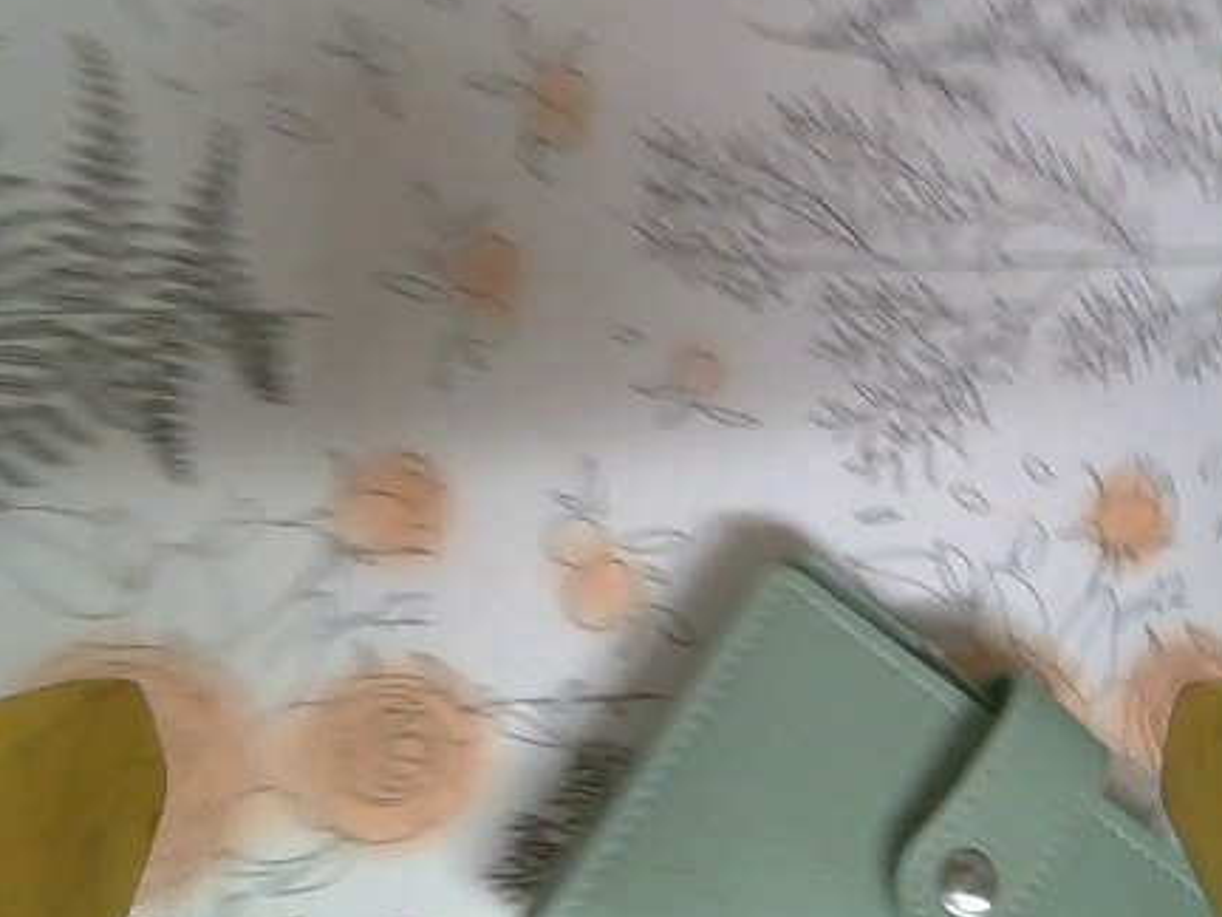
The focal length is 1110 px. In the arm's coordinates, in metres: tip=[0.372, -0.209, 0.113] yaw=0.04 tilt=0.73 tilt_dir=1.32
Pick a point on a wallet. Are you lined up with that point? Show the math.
Wallet: at (847, 819)
Spot straight below the gripper: (558, 656)
Error right in the image ≈ 0.045 m
Error up in the image ≈ -0.025 m
Image right, in the arm's axes = (cos(yaw), sin(yaw)) = (cos(0.04), sin(0.04)) = (0.999, 0.040)
Image up, in the arm's axes = (-sin(yaw), cos(yaw)) = (-0.040, 0.999)
Move = error right × image right + error up × image up = 0.045 × (0.999, 0.040) + (-0.025) × (-0.040, 0.999) = (0.046, -0.023) m
New position = tip + move = (0.372, -0.209) + (0.046, -0.023) = (0.418, -0.232) m
Distance to move = √(0.046² + (-0.023)²) = 0.051 m
Lined up (within 0.02 m)? 0.051 ≥ 0.02, so no
